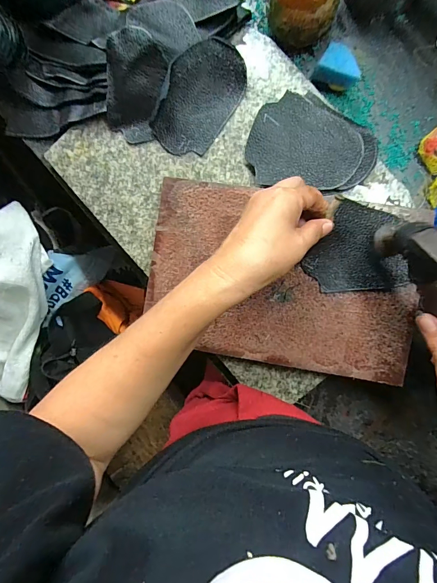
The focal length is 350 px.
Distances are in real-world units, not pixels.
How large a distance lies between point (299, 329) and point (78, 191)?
0.297 metres

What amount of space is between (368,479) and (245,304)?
7.40 inches

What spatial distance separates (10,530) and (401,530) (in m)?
0.253

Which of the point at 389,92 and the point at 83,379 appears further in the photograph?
the point at 389,92

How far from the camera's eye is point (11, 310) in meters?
0.620

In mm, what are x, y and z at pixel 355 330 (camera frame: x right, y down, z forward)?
(141, 40, 362)

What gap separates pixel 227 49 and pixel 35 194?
52.6 cm

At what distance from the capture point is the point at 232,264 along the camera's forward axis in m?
0.278

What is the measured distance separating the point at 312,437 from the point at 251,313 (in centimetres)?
13.2

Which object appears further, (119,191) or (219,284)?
(119,191)

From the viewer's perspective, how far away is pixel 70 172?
41.3 centimetres

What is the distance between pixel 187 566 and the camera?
158mm

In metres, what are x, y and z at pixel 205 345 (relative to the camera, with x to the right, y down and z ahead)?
(-0.014, 0.058, 0.382)

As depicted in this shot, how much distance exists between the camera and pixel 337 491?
0.835 feet

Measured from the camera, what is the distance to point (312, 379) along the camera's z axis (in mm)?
392

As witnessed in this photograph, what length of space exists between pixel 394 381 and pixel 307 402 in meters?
0.099

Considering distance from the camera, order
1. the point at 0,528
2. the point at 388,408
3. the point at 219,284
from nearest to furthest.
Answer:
the point at 0,528 → the point at 219,284 → the point at 388,408

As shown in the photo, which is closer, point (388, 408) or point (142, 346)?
point (142, 346)

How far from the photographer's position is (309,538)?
0.645 ft

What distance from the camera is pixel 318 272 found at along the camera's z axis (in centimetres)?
36.0

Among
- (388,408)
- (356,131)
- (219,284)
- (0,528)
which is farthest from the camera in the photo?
(388,408)

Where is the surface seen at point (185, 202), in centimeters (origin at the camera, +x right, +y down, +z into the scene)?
(-3.6, -9.5, 37.6)

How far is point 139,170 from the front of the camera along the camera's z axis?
402 millimetres
